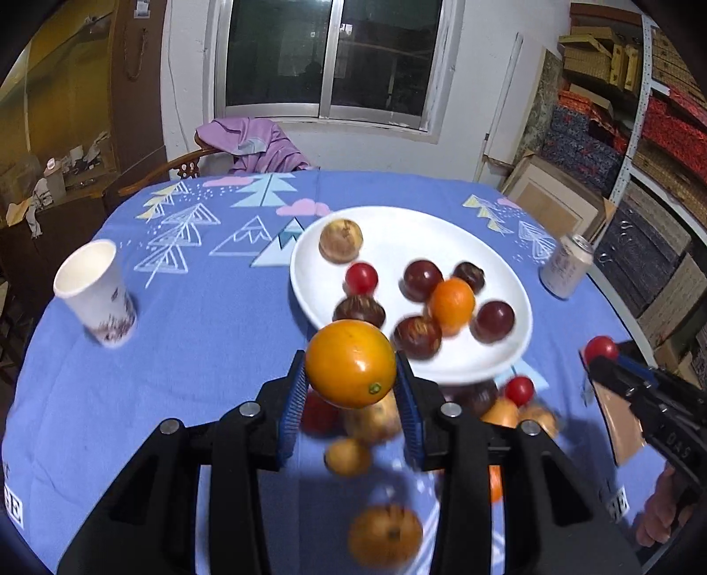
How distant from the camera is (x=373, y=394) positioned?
0.10 m

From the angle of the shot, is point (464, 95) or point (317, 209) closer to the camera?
point (317, 209)

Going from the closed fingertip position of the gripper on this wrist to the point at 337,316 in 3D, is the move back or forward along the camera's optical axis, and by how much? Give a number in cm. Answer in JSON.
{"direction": "forward", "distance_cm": 8.9}

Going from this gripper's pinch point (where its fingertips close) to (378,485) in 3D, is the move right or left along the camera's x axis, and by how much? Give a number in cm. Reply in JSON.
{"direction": "right", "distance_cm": 2.0}

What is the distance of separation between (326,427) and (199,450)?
0.365 ft

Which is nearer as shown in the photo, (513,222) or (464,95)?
(513,222)

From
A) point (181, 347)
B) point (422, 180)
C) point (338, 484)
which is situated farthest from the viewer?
point (422, 180)

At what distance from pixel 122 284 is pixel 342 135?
4.079 ft

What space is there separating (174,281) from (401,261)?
0.26 meters

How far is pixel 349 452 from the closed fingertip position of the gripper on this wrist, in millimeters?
65

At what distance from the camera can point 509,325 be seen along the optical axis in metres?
0.22

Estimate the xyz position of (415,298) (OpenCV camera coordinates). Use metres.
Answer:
(0.066, 0.007, 0.266)

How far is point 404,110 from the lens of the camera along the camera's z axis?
118.4cm

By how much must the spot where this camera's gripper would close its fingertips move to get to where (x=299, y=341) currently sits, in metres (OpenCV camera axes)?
(-0.042, 0.008, 0.098)

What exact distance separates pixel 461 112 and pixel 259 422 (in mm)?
1525

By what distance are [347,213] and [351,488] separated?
29.1 cm

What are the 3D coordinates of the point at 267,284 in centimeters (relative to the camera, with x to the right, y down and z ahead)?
(-8.4, -0.7, 27.4)

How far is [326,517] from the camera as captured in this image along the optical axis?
12.9 cm

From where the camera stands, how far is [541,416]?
15.0 cm

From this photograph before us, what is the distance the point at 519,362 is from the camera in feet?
0.77

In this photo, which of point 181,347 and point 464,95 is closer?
point 181,347

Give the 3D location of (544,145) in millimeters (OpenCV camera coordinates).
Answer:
(1148, -858, 1121)

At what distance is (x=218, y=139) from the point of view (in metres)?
0.82

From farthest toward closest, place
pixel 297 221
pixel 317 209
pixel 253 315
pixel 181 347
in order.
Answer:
pixel 317 209 > pixel 297 221 > pixel 253 315 > pixel 181 347

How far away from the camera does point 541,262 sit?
0.38 meters

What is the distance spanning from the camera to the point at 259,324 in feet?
0.78

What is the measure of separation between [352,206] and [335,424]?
0.33 metres
